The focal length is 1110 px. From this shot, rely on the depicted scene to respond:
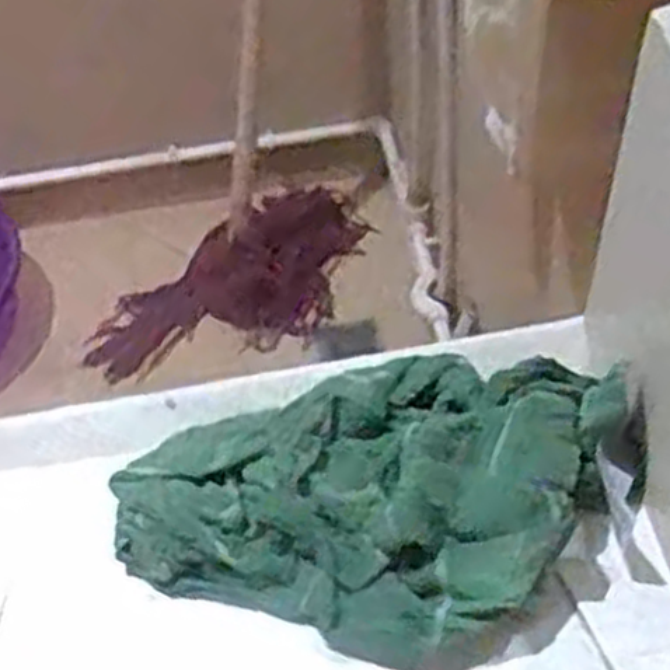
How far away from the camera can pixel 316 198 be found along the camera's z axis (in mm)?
1908

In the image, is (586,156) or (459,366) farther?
(586,156)

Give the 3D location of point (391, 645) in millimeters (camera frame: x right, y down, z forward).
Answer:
(26, 139, 484)

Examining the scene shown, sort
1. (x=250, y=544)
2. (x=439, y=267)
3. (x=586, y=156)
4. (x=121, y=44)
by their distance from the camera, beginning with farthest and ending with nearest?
(x=121, y=44), (x=439, y=267), (x=586, y=156), (x=250, y=544)

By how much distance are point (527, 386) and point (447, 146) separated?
37.45 inches

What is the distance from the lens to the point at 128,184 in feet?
6.01

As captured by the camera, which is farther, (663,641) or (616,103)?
(616,103)

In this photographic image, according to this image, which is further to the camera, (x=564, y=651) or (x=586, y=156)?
(x=586, y=156)

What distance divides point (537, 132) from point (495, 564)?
30.3 centimetres

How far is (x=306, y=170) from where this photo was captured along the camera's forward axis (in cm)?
191.6

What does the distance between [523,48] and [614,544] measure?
0.28m

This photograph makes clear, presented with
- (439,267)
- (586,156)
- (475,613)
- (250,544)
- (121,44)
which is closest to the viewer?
(475,613)

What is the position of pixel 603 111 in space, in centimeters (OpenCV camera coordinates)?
(14.2, -11.5, 60.2)

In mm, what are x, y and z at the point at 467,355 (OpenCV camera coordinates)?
(68, 12, 571)

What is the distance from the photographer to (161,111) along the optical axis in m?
1.76

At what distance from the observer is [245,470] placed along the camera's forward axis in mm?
543

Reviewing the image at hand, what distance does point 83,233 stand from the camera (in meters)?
1.85

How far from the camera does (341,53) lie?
172.2 cm

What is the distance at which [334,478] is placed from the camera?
1.727ft

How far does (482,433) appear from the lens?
0.51 metres

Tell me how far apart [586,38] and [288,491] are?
26.9cm

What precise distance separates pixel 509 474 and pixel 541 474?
0.048 feet

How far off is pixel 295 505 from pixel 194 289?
131.8 cm
